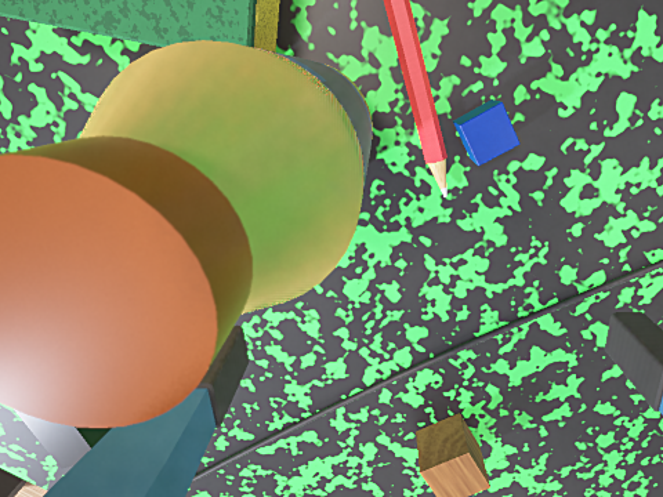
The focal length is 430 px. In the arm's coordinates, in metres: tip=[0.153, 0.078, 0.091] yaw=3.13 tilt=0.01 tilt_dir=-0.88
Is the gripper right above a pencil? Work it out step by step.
Pencil: at (417, 87)
Going straight down, the gripper lands at: (406, 214)
Offset right in the picture ≈ 0.004 m
Offset up in the picture ≈ 0.056 m
Picture right, in the arm's axes = (cos(yaw), sin(yaw)) = (cos(3.13), sin(3.13)) = (-1.000, 0.012)
Picture up, in the arm's axes = (-sin(yaw), cos(yaw)) = (-0.012, -1.000)
Move = offset right × picture right + offset up × picture up = 0.004 × (-1.000, 0.012) + 0.056 × (-0.012, -1.000) = (-0.005, -0.056) m
Target = tip + move = (0.153, 0.078) + (-0.005, -0.056) = (0.148, 0.022) m
Length of the move = √((-0.005)² + (-0.056)²) = 0.056 m
Lined up (within 0.02 m)? 0.056 ≥ 0.02, so no
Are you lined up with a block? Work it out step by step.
Block: at (486, 131)
Going straight down, the gripper lands at: (406, 214)
Offset right in the picture ≈ 0.031 m
Offset up in the picture ≈ 0.039 m
Picture right, in the arm's axes = (cos(yaw), sin(yaw)) = (cos(3.13), sin(3.13)) = (-1.000, 0.012)
Picture up, in the arm's axes = (-sin(yaw), cos(yaw)) = (-0.012, -1.000)
Move = offset right × picture right + offset up × picture up = 0.031 × (-1.000, 0.012) + 0.039 × (-0.012, -1.000) = (-0.031, -0.039) m
Target = tip + move = (0.153, 0.078) + (-0.031, -0.039) = (0.122, 0.039) m
Length of the move = √((-0.031)² + (-0.039)²) = 0.050 m
Lined up (within 0.02 m)? 0.050 ≥ 0.02, so no
